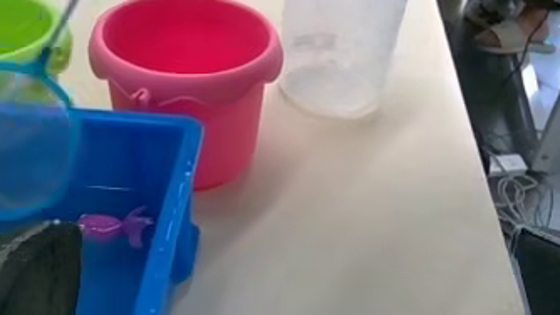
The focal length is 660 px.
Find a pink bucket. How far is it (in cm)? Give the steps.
Pixel: (191, 56)
Edge pixels: (127, 2), (257, 129)
Span in pixels = sqrt((257 - 127)^2 + (129 - 2)^2) = 182 px
Actual span: about 11.2 cm
Distance = focal length * actual span / span in pixels = 660 * 11.2 / 182 = 40.6 cm
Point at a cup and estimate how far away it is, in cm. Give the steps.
Pixel: (356, 2)
Edge pixels: (283, 21), (397, 27)
Span in pixels = sqrt((397 - 283)^2 + (27 - 21)^2) = 114 px
Actual span: about 8.1 cm
Distance = focal length * actual span / span in pixels = 660 * 8.1 / 114 = 46.9 cm
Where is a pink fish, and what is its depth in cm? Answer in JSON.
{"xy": [99, 228], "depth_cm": 35.0}
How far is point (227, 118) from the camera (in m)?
0.372
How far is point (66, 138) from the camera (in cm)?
32.4
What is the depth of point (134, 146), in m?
0.337
